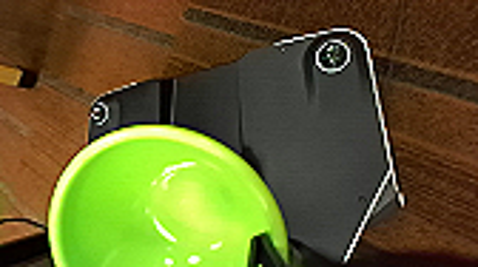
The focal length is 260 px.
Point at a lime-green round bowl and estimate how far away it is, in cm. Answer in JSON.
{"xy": [163, 203], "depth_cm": 16.5}
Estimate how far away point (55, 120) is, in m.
1.122
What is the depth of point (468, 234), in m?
0.560
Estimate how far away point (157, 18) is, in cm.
92.3
